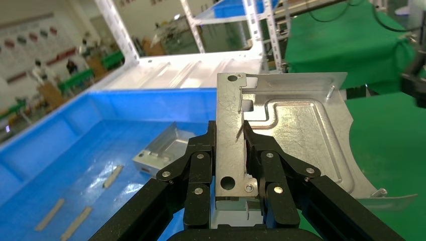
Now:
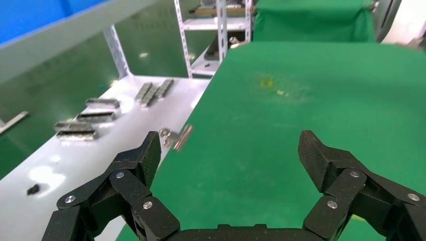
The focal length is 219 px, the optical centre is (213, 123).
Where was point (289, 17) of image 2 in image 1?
[321, 63]
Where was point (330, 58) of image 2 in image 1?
[393, 116]
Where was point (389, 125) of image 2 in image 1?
out of view
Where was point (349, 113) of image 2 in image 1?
out of view
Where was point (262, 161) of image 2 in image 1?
out of view
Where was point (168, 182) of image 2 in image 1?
out of view
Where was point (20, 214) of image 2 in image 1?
out of view
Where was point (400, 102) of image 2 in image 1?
out of view
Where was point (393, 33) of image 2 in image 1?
out of view
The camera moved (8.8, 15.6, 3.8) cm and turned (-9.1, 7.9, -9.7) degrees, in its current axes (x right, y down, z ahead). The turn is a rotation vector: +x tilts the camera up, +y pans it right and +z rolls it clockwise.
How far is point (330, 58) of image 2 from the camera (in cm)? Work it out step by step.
Same point in image 1: (393, 116)
Lens distortion: small
Without the rotation = (393, 116) rotated by (9.1, -7.9, 9.7) degrees = (350, 109)
Shift in y = 109 - 58 = 51 px
Pixels from centre = 109 - 123 = -14 px
Depth = (focal length * move down - pixels from centre * move ahead) / shift = (219 * 15.6 - (-14) * 3.8) / 51 = (3416.4 - (-53.2)) / 51 = 3469.6 / 51 = 68.0 cm
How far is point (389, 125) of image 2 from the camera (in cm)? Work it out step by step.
Same point in image 1: out of view, so can't triangulate
Depth: about 44.3 cm
